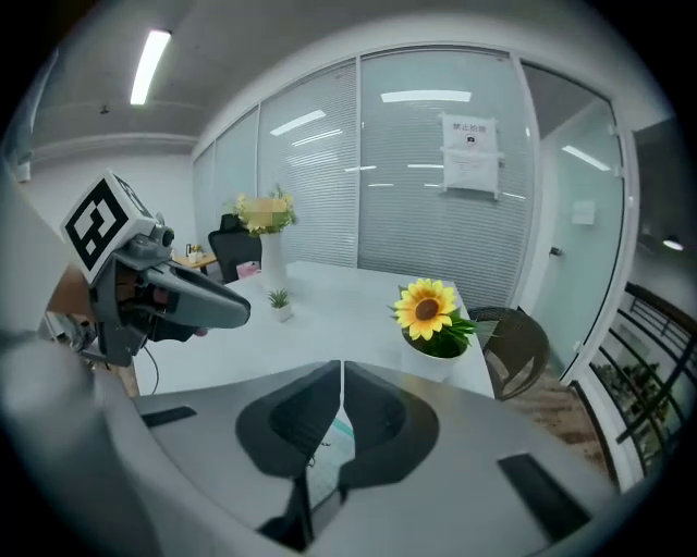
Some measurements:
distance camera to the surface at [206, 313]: 0.119 meters.
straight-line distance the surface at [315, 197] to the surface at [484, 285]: 1.319 meters.
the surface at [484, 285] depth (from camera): 0.850 meters.
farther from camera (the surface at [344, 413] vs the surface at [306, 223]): The surface at [306, 223].
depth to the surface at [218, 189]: 1.711 meters.
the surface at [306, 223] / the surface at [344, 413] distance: 1.280 meters.
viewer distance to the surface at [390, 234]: 1.019 meters.
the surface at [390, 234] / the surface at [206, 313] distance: 1.045 meters.
